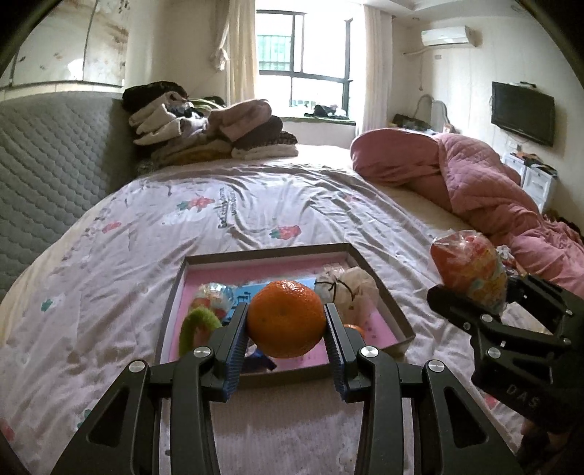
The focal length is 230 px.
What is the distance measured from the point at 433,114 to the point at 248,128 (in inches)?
117.19

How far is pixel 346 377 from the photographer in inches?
2.79

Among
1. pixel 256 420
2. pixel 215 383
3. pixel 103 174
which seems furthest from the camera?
pixel 103 174

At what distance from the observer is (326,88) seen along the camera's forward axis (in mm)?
2868

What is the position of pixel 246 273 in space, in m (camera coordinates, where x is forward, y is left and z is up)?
(0.375, 0.072, -0.039)

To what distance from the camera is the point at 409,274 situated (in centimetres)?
36.3

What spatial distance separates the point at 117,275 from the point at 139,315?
5.32 inches

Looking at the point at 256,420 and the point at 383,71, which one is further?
the point at 383,71

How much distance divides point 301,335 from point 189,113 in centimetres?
154.0

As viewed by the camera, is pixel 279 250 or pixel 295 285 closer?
pixel 295 285

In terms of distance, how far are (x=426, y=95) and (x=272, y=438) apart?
3768 mm

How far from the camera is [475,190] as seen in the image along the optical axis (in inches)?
19.98

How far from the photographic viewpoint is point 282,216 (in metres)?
0.56

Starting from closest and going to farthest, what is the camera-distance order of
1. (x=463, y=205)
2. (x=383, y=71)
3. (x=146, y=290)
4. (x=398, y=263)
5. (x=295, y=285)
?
1. (x=295, y=285)
2. (x=146, y=290)
3. (x=398, y=263)
4. (x=463, y=205)
5. (x=383, y=71)

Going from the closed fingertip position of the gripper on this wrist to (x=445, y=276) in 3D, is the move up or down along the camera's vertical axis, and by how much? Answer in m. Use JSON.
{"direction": "up", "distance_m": 0.019}

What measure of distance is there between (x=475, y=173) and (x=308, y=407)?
2.668ft

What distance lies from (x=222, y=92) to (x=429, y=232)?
2.68m

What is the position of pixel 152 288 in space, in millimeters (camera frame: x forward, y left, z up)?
(327, 230, -64)

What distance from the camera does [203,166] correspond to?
94.0 cm

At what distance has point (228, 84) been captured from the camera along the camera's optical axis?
2.00 metres

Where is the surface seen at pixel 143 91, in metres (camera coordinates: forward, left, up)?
(0.898, 0.887, 0.970)

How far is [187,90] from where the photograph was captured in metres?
1.99

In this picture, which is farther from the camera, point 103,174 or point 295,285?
point 103,174

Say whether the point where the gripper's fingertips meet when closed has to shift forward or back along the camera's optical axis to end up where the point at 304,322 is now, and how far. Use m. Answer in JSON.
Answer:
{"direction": "back", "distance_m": 0.032}

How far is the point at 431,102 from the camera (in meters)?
2.25

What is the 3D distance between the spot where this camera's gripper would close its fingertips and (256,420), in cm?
14.6

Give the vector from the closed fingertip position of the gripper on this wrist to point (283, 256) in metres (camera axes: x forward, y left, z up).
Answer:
(0.269, 0.009, 0.025)
